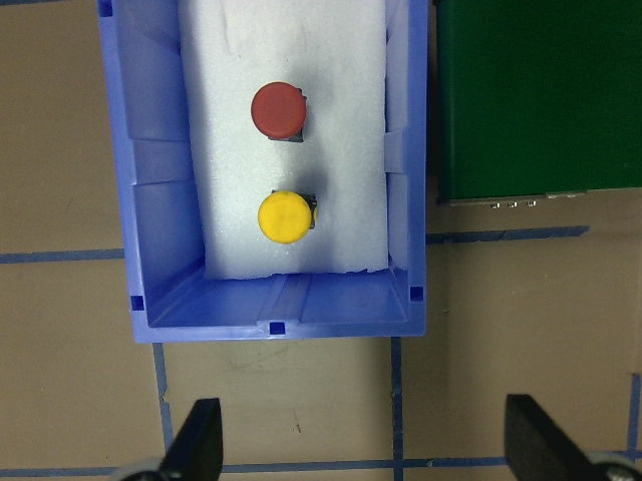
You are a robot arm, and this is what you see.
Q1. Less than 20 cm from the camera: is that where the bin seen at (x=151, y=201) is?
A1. No.

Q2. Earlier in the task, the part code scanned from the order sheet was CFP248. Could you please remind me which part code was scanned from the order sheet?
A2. The scanned part code was CFP248.

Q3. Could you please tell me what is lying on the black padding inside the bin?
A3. The padding is white; two round buttons

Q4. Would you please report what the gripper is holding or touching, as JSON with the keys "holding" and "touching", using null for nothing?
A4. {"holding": null, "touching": null}

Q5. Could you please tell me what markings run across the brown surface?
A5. Straight blue lines

